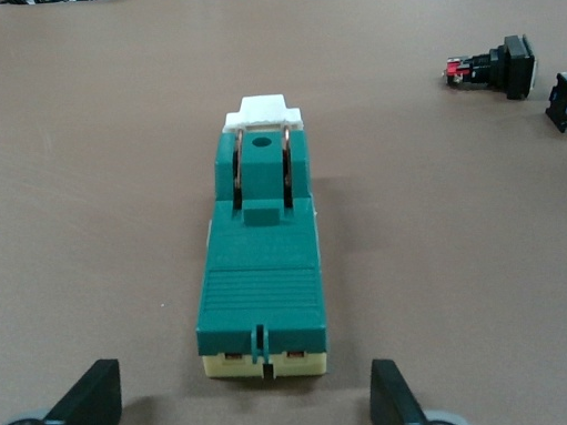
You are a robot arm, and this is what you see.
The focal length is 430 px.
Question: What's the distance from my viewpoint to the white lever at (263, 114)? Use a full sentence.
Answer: The white lever at (263, 114) lies at roughly 216 mm from the camera.

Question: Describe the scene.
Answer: A green plastic device with a white end piece and a cream base sits on a plain brown surface. Two small black parts, one with a red section, are at the upper right. Two dark gripper fingers show at the bottom edge.

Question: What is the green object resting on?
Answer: It is resting on a plain brown surface.

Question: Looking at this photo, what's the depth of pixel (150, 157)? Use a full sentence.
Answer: The estimated depth of pixel (150, 157) from the camera is 284 mm.

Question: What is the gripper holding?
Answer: The gripper isn't holding anything.

